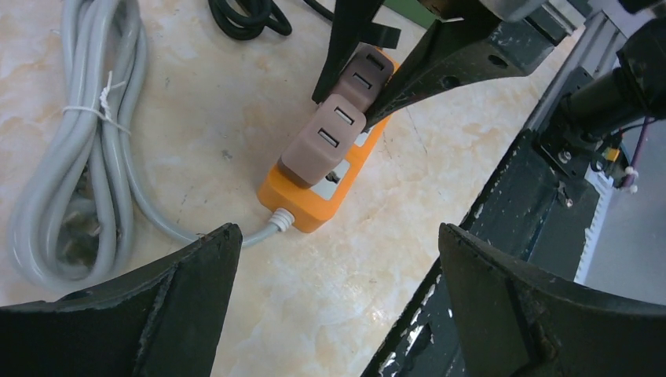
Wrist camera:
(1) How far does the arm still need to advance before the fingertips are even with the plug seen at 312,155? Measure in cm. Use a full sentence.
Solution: The forward offset of the plug seen at 312,155 from the gripper's fingertips along the approach axis is 4.8 cm.
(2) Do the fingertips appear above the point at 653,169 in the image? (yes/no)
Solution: No.
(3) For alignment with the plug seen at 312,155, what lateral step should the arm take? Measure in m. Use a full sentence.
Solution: The left/right gap between the gripper fingers and the plug seen at 312,155 measures 0.014 m left.
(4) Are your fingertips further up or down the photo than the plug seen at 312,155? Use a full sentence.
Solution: In the photo, the fingertips appear further down.
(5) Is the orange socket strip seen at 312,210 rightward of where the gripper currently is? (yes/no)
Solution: no
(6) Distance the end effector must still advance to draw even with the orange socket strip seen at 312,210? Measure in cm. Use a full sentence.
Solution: In the gripper's forward direction, the gap from the tips to the orange socket strip seen at 312,210 measures 4.4 cm.
